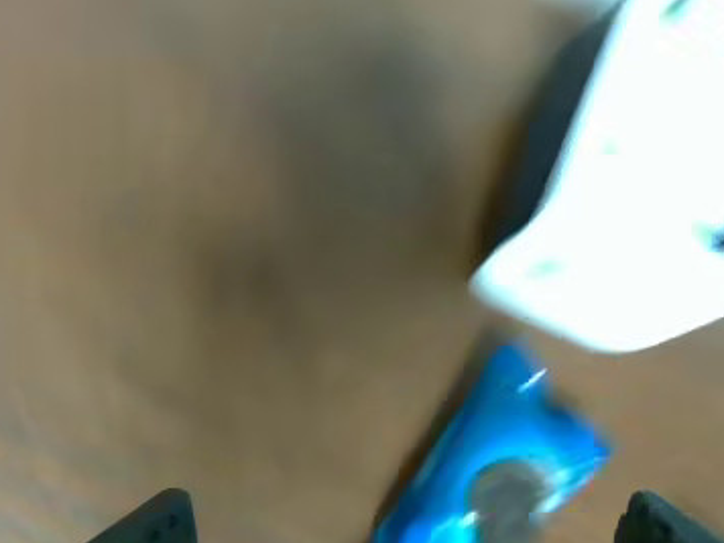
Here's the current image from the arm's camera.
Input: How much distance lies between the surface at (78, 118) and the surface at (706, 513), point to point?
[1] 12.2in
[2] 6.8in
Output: 1
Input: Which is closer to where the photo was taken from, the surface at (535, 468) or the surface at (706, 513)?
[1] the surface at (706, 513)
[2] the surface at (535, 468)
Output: 2
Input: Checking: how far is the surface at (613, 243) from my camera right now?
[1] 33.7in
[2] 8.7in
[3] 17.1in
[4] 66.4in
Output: 2
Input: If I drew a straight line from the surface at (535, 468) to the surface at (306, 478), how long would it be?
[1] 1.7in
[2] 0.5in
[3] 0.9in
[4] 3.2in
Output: 4
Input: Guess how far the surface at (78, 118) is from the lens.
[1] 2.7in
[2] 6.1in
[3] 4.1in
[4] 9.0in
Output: 4
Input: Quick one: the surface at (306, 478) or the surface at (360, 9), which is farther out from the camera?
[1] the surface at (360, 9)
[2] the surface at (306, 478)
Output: 1
